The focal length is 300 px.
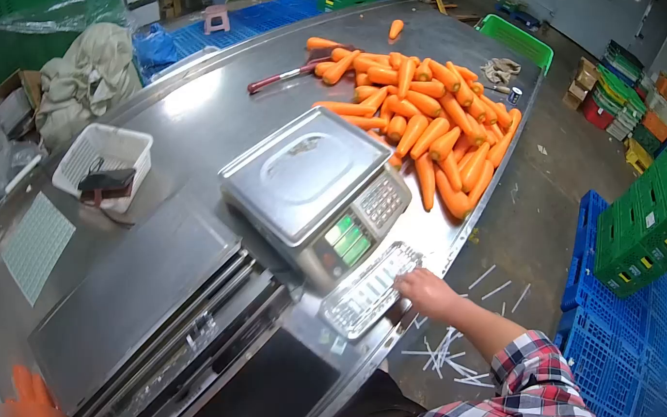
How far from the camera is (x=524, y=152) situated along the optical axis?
207.8 centimetres

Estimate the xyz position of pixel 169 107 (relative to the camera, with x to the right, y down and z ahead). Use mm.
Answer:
(-579, -342, 881)

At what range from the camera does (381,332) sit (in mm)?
563

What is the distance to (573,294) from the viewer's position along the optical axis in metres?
1.317

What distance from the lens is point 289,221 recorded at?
56.0 centimetres

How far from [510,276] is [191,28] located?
11.311 ft

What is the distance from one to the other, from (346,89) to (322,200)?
591mm

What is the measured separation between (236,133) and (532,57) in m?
1.944

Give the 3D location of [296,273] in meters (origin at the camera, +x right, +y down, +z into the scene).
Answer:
(-0.073, 0.128, 0.574)

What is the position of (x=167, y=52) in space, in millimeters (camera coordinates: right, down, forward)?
(-1441, -1292, 1998)

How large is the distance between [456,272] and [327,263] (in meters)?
1.152

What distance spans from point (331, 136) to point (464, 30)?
1.526 metres

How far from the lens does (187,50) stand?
6.861ft

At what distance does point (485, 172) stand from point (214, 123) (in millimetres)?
820

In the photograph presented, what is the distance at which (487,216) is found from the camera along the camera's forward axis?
68.24 inches

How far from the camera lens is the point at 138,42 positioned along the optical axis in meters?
1.558

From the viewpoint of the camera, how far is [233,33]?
2346 mm

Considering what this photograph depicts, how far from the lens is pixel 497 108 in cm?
90.2
